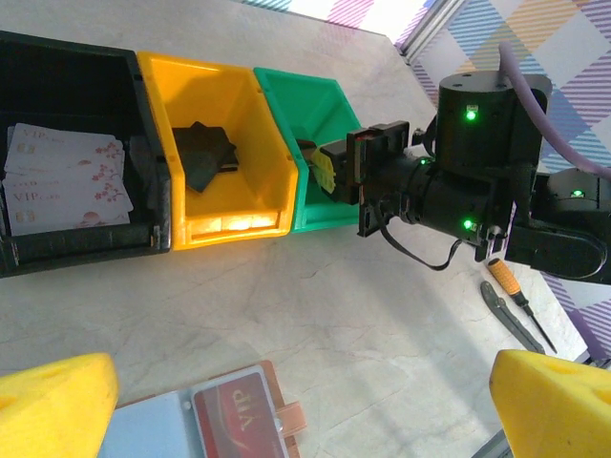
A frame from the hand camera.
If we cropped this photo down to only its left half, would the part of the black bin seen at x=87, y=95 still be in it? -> yes
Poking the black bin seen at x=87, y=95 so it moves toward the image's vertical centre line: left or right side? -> left
